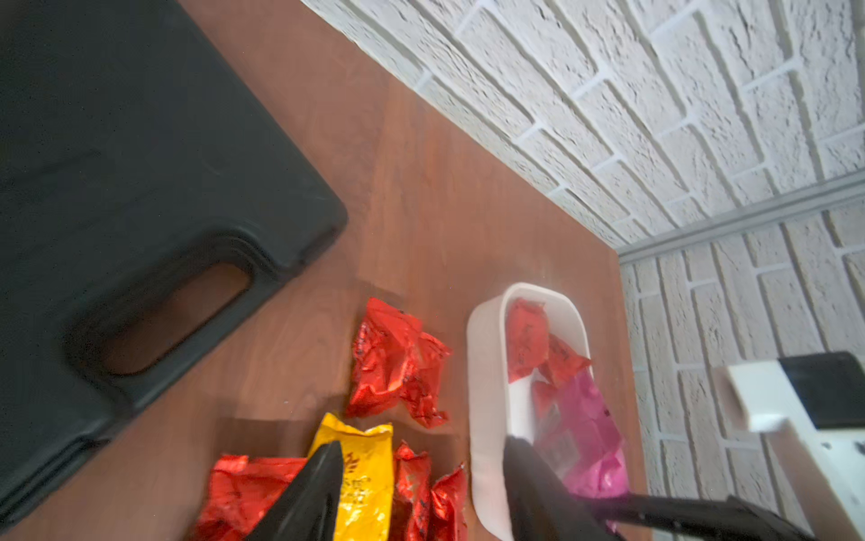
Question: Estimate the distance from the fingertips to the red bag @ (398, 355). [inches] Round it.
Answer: 7 inches

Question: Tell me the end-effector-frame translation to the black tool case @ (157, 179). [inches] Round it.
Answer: 6 inches left, then 2 inches up, then 4 inches forward

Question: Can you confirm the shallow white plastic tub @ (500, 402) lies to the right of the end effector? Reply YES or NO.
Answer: YES

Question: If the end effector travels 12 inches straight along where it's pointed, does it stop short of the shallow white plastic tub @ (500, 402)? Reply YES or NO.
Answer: NO

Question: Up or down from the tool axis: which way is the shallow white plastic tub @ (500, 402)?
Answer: down

